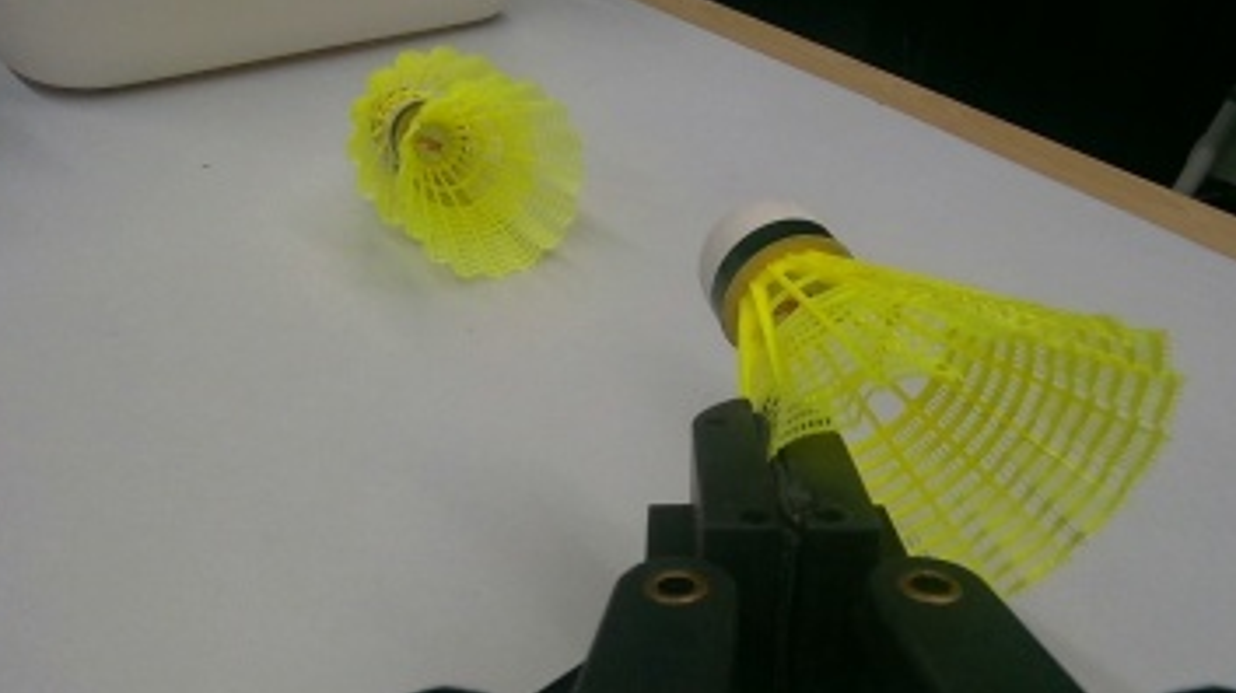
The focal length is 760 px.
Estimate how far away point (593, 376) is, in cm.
23.3
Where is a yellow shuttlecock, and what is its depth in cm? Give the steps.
Pixel: (463, 145)
Edge pixels: (363, 96), (568, 224)
Size in pixels = √((568 - 363)² + (224 - 96)²) = 242 px
True size ≈ 7.9 cm
Depth = focal length × true size / size in pixels = 760 × 7.9 / 242 = 24.8 cm
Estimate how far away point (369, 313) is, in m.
0.242
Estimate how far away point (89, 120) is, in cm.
30.7
